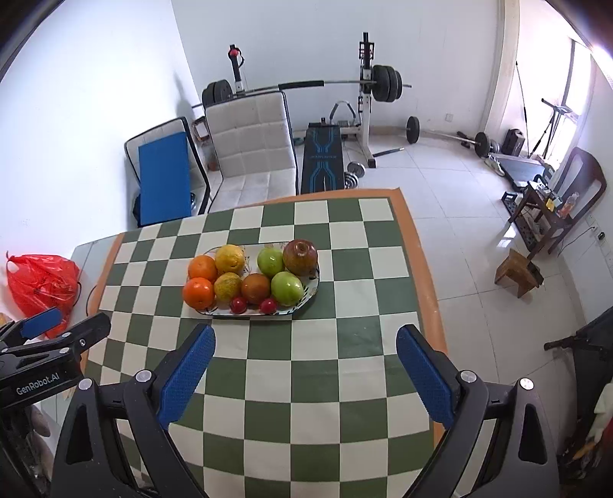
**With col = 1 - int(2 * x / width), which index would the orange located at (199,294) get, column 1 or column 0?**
column 1

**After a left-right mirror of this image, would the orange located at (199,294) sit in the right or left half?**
right

